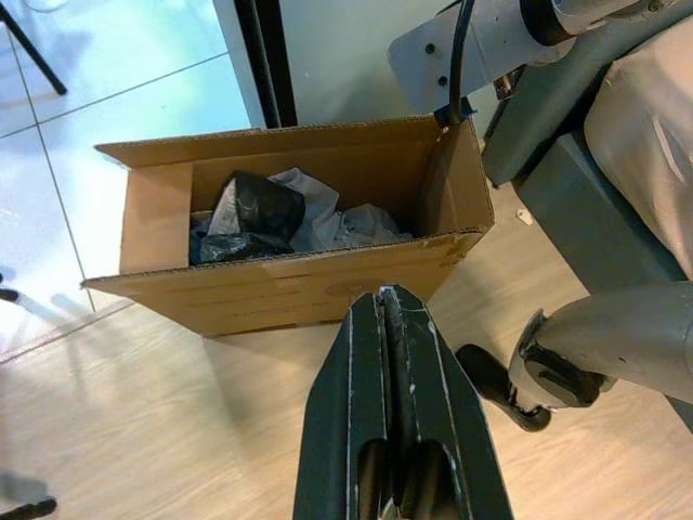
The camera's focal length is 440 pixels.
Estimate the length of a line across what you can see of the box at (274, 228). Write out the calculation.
Real span: about 42.8 cm
Opposite edges: (122, 243), (490, 208)
Span in pixels = sqrt((490 - 122)^2 + (243 - 208)^2) = 370 px
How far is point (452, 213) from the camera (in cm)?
55.4
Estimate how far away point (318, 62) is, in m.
0.511
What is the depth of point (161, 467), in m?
0.712
